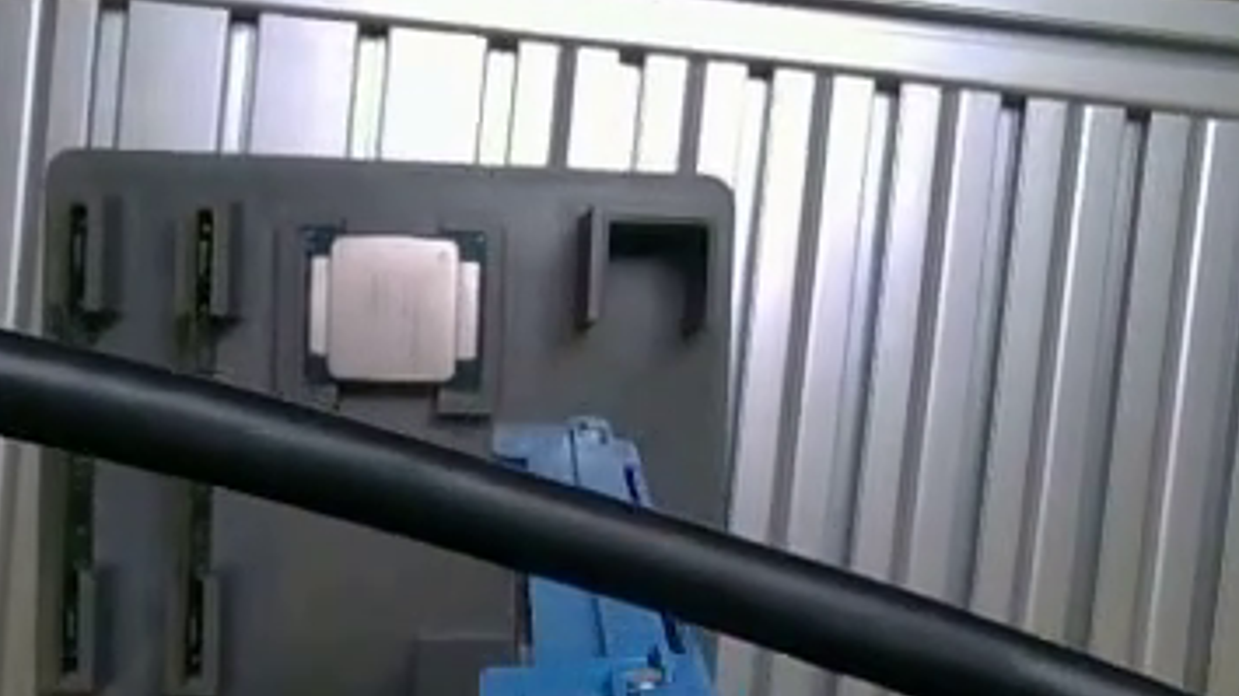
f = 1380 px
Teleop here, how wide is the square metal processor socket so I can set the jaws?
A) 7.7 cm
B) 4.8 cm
B
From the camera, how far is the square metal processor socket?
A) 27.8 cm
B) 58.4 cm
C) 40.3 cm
C
